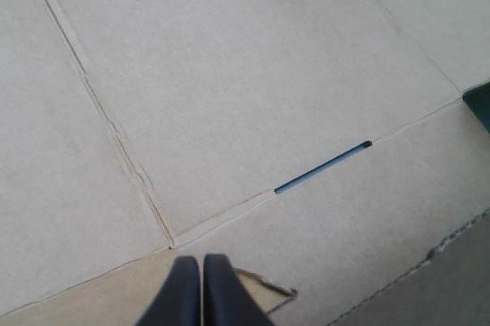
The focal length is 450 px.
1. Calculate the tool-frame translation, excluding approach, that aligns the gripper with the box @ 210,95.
right: 7 millimetres; up: 23 millimetres
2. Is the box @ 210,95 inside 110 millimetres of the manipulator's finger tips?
no
